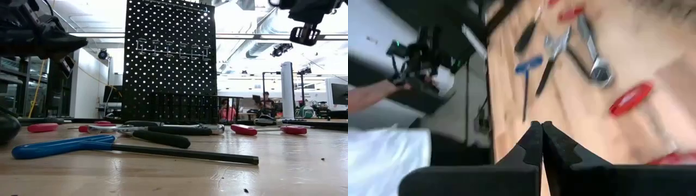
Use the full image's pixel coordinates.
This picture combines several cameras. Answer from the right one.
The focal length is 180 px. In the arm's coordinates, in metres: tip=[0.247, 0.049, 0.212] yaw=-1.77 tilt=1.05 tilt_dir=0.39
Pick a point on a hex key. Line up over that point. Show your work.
Hex key: at (527, 67)
Where the gripper would land: (640, 158)
Offset right in the picture ≈ -0.224 m
Offset up in the picture ≈ 0.270 m
Picture right, in the arm's axes = (cos(yaw), sin(yaw)) = (cos(-1.77), sin(-1.77)) = (-0.198, -0.980)
Picture up, in the arm's axes = (-sin(yaw), cos(yaw)) = (0.980, -0.198)
Move = offset right * picture right + offset up * picture up = -0.224 * (-0.198, -0.980) + 0.270 * (0.980, -0.198) = (0.309, 0.166) m
Target = tip + move = (0.247, 0.049) + (0.309, 0.166) = (0.556, 0.215) m
Distance to move = sqrt(0.309^2 + 0.166^2) = 0.351 m
Lined up to begin with (within 0.02 m)? 0.351 >= 0.02, so no
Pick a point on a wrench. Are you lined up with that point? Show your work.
Wrench: at (596, 67)
Where the gripper would land: (640, 158)
Offset right in the picture ≈ -0.031 m
Offset up in the picture ≈ 0.170 m
Picture right, in the arm's axes = (cos(yaw), sin(yaw)) = (cos(-1.77), sin(-1.77)) = (-0.198, -0.980)
Picture up, in the arm's axes = (-sin(yaw), cos(yaw)) = (0.980, -0.198)
Move = offset right * picture right + offset up * picture up = -0.031 * (-0.198, -0.980) + 0.170 * (0.980, -0.198) = (0.173, -0.003) m
Target = tip + move = (0.247, 0.049) + (0.173, -0.003) = (0.420, 0.046) m
Distance to move = sqrt(0.173^2 + (-0.003)^2) = 0.173 m
Lined up (within 0.02 m)? 0.173 >= 0.02, so no
